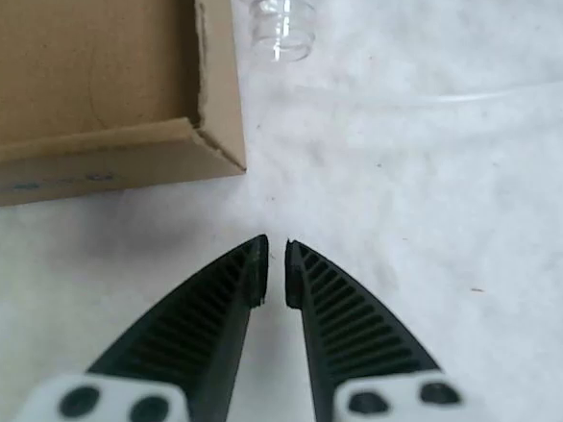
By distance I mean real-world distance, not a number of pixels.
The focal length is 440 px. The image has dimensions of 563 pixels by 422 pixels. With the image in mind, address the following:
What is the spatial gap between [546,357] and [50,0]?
23.0 centimetres

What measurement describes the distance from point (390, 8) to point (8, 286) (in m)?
0.189

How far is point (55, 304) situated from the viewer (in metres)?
0.179

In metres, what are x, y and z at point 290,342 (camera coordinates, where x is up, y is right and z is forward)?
(-0.051, 0.004, 0.170)

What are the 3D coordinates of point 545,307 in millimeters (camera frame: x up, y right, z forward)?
(-34, 92, 154)

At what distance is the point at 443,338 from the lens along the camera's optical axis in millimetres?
157

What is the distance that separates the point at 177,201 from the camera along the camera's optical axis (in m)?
0.176

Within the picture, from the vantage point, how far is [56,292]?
7.05 inches

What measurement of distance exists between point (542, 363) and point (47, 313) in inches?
7.39

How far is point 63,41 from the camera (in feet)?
0.563

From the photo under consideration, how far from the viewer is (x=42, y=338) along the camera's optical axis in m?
0.178

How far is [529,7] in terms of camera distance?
161 millimetres

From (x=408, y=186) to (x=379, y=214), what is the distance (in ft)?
0.050

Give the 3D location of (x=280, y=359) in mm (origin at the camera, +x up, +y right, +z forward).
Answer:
(-56, -1, 166)

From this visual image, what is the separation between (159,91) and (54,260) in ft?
0.270

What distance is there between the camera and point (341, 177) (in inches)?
6.55

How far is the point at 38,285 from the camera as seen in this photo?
180mm
